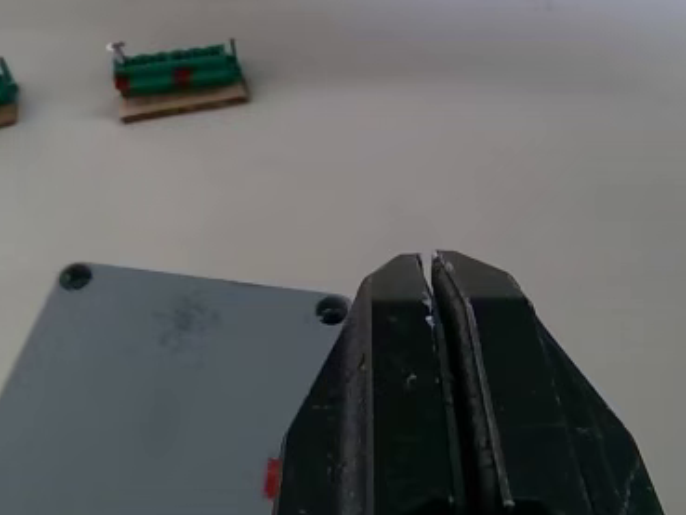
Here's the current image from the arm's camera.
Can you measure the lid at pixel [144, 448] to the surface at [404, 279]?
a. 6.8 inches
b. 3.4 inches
b
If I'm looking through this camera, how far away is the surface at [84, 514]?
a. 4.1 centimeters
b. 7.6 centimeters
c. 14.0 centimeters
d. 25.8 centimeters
c
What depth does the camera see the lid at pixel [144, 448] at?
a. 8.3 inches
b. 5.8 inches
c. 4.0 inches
b
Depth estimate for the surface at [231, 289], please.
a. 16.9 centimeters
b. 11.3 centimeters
a
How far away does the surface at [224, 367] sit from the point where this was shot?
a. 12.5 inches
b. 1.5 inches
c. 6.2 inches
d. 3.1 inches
c
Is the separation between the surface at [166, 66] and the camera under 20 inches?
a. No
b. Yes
b
